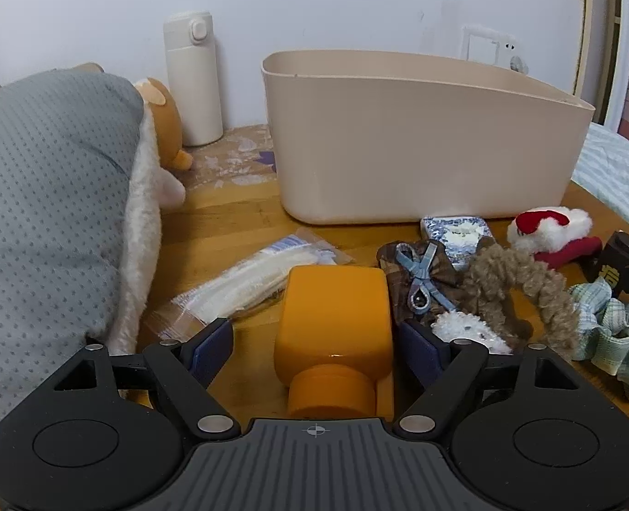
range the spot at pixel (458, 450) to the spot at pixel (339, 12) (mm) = 531
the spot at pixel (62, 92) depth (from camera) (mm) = 151
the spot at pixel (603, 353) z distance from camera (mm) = 135
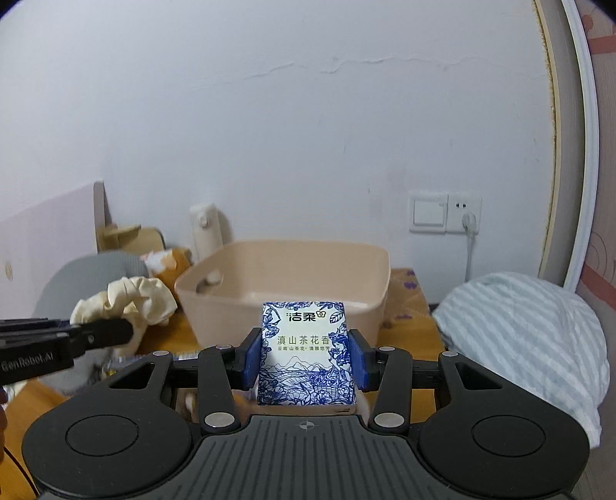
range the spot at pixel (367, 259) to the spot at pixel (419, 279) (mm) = 248
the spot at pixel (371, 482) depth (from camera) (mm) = 40
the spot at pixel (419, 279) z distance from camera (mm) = 649
